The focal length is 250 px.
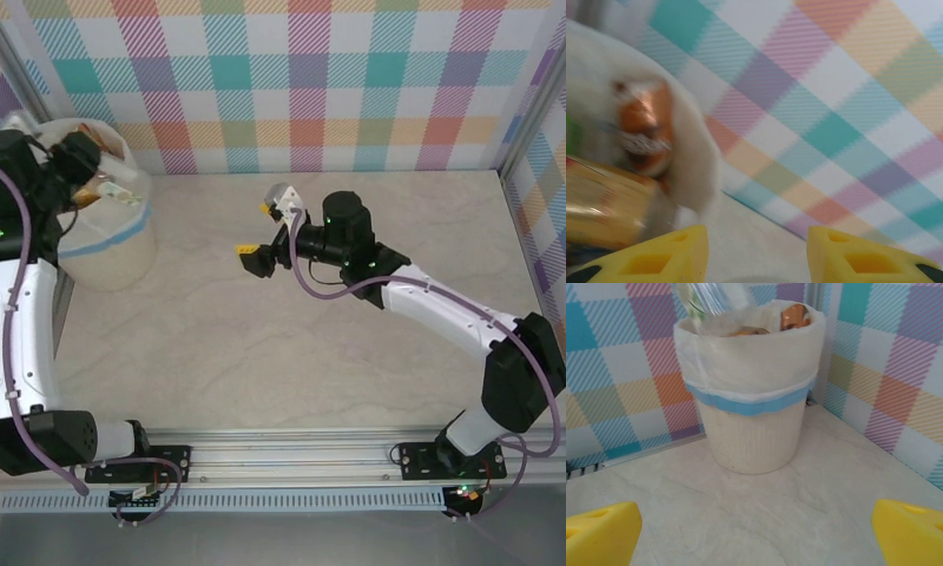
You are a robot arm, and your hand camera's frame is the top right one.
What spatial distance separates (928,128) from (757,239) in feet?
1.45

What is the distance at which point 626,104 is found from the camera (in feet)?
0.85

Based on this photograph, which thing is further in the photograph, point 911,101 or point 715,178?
point 911,101

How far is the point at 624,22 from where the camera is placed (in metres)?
0.43

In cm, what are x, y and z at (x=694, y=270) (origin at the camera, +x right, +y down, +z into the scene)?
(-1.8, 3.8, 7.4)

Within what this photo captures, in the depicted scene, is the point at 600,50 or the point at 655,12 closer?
the point at 600,50

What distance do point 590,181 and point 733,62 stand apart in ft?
1.04

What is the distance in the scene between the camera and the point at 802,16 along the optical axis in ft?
1.25

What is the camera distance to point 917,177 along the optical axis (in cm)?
53.8

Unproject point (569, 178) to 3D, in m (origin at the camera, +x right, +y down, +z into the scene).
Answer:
(-0.137, 0.028, 0.186)

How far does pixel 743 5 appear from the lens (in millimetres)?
386

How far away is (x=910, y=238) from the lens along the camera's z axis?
672 mm

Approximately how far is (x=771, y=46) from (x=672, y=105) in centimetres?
20.7

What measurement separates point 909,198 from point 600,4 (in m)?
0.72

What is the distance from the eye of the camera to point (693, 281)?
0.07 m

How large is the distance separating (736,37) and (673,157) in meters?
0.23

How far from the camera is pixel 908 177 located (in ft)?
1.78

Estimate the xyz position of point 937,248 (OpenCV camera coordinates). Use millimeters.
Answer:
(497, 290, 680)

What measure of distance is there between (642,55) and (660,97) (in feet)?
0.18

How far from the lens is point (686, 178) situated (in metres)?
0.31

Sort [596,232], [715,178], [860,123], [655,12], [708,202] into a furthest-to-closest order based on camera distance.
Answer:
[860,123]
[655,12]
[715,178]
[708,202]
[596,232]

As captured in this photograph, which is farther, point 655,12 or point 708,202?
point 655,12

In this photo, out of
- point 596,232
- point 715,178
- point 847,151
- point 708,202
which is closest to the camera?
point 596,232
